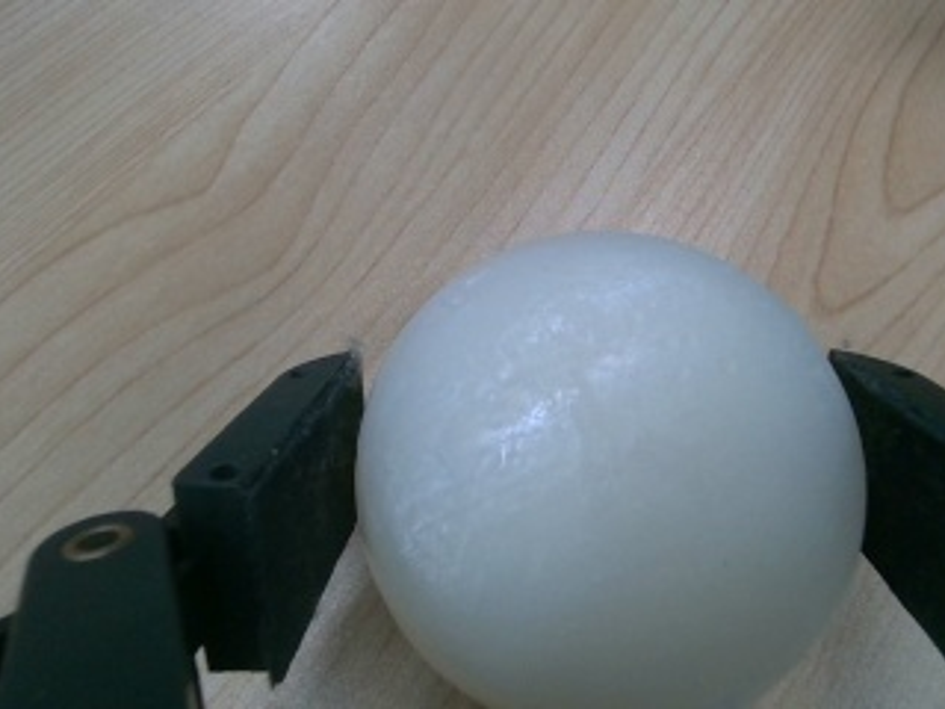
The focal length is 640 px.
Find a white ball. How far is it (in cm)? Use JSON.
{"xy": [609, 477], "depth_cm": 6.8}
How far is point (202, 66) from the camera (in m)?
0.145
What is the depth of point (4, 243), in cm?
12.9
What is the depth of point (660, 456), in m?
0.069
